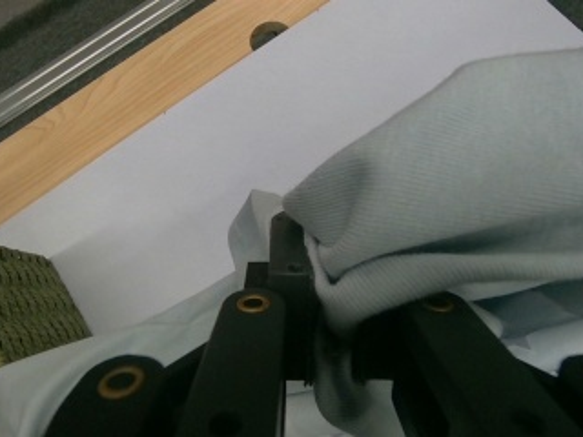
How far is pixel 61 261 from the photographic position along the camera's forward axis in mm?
373

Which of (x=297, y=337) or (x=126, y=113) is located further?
(x=126, y=113)

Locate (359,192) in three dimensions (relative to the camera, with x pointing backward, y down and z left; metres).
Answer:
(-0.083, -0.006, -0.014)

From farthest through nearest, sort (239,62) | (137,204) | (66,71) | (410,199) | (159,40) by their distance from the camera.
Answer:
1. (66,71)
2. (159,40)
3. (239,62)
4. (137,204)
5. (410,199)

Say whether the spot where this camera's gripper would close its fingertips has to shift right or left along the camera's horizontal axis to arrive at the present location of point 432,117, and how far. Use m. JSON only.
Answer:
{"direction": "right", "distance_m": 0.022}

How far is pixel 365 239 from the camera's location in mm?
81

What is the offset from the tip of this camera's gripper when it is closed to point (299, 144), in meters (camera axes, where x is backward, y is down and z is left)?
(-0.280, -0.081, -0.002)

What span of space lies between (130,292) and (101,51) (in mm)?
1016

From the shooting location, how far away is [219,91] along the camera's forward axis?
0.409 metres

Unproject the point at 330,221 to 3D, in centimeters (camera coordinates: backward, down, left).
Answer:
(-9.0, 0.1, -0.9)

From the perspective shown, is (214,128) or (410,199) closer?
(410,199)

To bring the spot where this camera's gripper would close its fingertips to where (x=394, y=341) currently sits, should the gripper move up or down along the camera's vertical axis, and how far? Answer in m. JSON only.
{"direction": "down", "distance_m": 0.017}

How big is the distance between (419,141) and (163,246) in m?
0.333

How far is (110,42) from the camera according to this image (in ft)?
3.684

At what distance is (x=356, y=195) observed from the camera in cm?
8.4

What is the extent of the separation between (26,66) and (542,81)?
4.589 feet

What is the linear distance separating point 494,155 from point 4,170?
49.1 centimetres

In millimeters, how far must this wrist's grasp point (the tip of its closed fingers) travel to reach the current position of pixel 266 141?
296

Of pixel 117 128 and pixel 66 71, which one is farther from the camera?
pixel 66 71

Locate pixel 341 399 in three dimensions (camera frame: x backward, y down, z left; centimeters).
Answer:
(-9.1, 4.2, -1.1)

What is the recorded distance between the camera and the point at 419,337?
0.221ft

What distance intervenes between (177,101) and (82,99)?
10.9 centimetres

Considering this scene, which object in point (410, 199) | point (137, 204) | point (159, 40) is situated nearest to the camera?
point (410, 199)

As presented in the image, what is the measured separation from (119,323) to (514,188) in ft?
1.188

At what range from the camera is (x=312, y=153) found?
39.1cm

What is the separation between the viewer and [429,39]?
41.8 centimetres

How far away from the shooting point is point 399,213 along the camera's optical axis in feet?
0.257
